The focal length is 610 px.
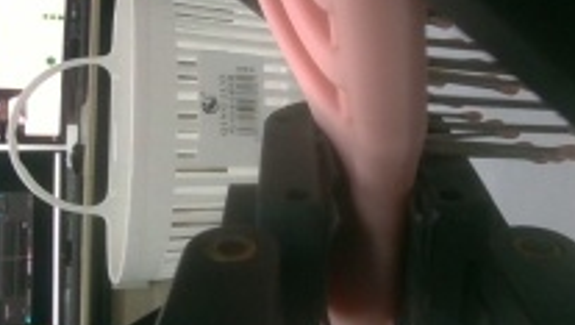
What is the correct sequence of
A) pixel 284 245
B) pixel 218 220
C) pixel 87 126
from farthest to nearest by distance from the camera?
pixel 87 126, pixel 218 220, pixel 284 245

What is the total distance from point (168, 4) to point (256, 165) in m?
0.08

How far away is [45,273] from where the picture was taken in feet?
5.69

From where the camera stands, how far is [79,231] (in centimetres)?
159.1

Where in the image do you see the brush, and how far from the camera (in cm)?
(356, 131), 7.6 cm

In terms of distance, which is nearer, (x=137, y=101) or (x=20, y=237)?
(x=137, y=101)

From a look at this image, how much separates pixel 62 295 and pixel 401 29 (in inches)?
72.68

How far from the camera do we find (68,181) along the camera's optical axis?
1.76m

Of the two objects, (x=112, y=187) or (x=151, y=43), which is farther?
(x=112, y=187)

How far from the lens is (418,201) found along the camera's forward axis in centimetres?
8.1

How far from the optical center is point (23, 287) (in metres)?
1.71

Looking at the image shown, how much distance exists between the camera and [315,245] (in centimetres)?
7.5

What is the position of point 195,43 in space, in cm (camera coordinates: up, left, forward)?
(5.3, 4.0, 26.2)

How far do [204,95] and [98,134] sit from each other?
1.19 m

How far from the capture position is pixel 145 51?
0.827ft

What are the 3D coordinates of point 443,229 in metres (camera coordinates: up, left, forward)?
(-0.008, -0.019, 0.075)

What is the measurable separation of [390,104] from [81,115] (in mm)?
1708

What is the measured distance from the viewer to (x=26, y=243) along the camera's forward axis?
172.0 cm
